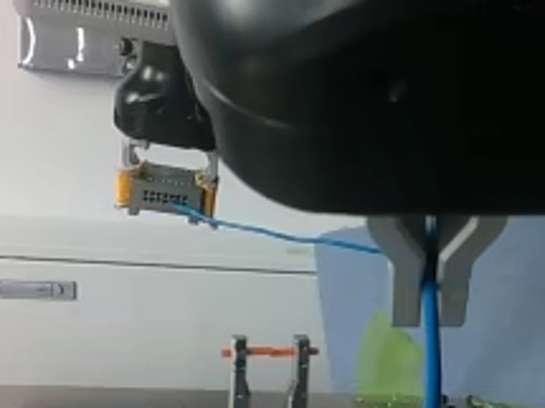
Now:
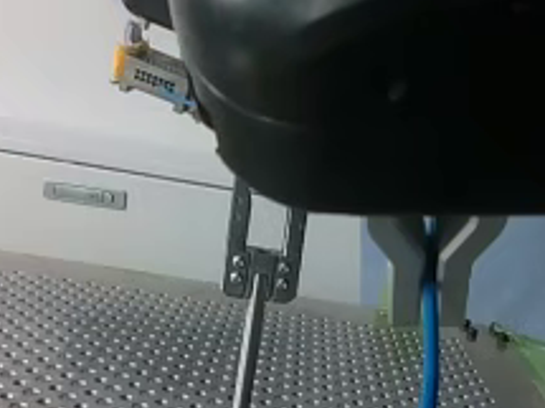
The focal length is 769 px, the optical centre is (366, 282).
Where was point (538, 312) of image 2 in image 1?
[507, 367]
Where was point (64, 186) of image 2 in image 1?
[11, 282]
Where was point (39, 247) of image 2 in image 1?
out of view
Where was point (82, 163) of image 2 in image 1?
[28, 259]
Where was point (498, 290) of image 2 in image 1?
[465, 347]
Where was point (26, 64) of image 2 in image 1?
out of view
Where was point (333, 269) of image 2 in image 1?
hidden
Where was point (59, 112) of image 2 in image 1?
out of view
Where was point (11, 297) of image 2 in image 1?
out of view
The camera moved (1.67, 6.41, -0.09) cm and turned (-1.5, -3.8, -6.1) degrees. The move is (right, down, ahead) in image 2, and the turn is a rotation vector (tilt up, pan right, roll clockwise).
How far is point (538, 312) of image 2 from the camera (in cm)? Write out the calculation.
Same point in image 1: (507, 367)
Lens distortion: small
Without the rotation = (507, 367) rotated by (1.5, 3.8, 6.1) degrees = (551, 365)
Parallax in y = 365 - 312 = 53 px
Pixels from centre = 365 - 282 = 83 px
Depth = (focal length * move down - pixels from centre * move ahead) / parallax = (769 * 6.41 - 83 * (-0.09)) / 53 = (4929.29 - (-7.47)) / 53 = 4936.76 / 53 = 93.1 cm
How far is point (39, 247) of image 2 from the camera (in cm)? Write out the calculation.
Same point in image 1: out of view, so can't triangulate
Estimated depth ≈ 115.7 cm
